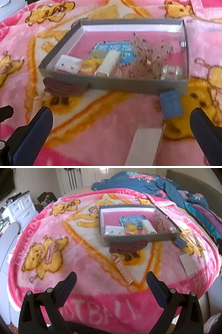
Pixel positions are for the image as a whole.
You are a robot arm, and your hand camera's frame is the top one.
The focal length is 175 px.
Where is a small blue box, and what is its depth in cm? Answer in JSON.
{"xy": [170, 103], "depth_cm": 25.1}
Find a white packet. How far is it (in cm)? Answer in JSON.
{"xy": [143, 152], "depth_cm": 20.2}
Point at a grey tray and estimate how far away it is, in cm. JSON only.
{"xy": [111, 85], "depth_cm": 31.2}
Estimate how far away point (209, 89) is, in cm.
28.2
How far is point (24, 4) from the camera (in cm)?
152.4
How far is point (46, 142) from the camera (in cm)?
24.2
